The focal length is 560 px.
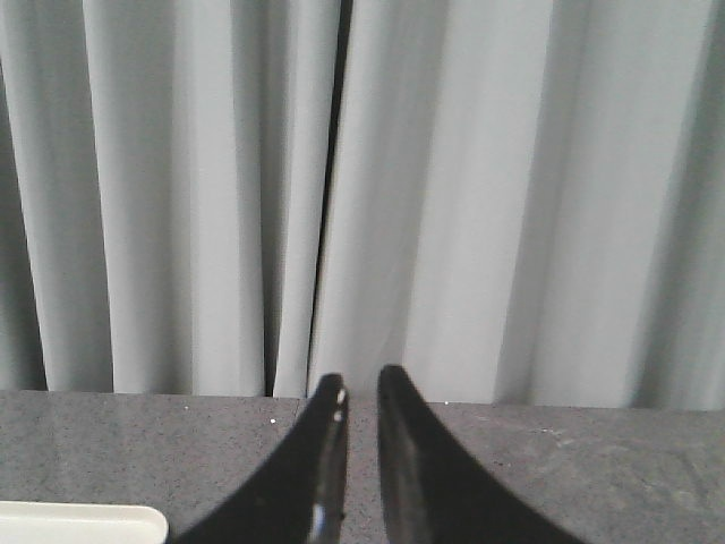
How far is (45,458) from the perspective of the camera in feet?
1.881

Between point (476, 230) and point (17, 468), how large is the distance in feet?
1.778

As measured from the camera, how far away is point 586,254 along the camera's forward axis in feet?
2.220

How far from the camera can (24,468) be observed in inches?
21.94

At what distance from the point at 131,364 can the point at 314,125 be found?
370 mm

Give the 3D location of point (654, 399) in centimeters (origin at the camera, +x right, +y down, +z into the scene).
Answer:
(38.8, 18.5, 74.0)

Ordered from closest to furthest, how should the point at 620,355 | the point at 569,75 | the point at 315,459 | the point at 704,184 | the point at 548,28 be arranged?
the point at 315,459
the point at 548,28
the point at 569,75
the point at 704,184
the point at 620,355

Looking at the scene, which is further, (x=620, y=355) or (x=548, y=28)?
(x=620, y=355)

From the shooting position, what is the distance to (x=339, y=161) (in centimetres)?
61.4

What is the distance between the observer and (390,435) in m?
0.103

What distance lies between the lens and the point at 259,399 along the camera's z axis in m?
0.689

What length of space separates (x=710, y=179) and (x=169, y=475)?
672 millimetres

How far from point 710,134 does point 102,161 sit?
2.202 ft

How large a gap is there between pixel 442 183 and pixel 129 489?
456 mm

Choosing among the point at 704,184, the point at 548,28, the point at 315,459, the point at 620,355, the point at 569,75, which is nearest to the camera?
the point at 315,459

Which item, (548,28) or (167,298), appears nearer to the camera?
(548,28)

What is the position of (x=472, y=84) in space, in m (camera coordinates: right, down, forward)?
(0.124, -0.190, 0.610)

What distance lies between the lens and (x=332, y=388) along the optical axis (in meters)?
0.110

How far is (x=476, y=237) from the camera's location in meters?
0.656

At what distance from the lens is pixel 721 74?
1.993 ft

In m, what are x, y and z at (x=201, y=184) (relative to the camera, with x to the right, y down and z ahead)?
(-0.176, -0.083, 0.622)

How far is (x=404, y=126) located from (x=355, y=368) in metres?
0.303

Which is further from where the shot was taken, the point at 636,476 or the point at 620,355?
the point at 620,355
